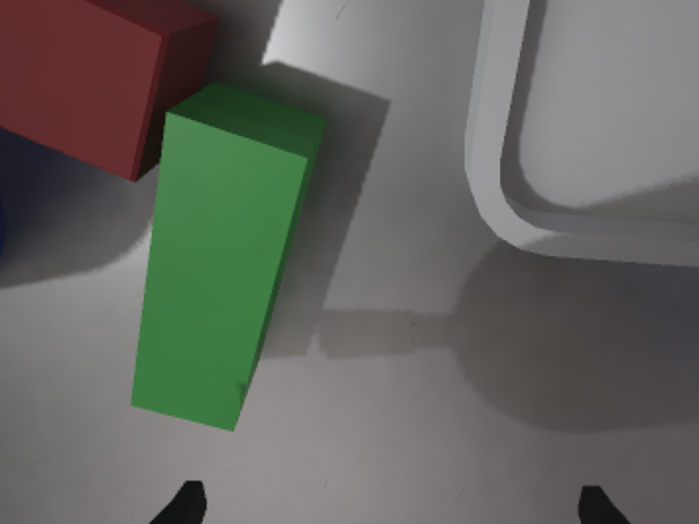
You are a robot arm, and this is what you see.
By my estimate, the block at <87, 56> is 10.7 cm from the camera.
By my estimate, pixel <512, 4> is 11.1 cm from the camera.
By my estimate, pixel <698, 54> is 12.3 cm from the camera.
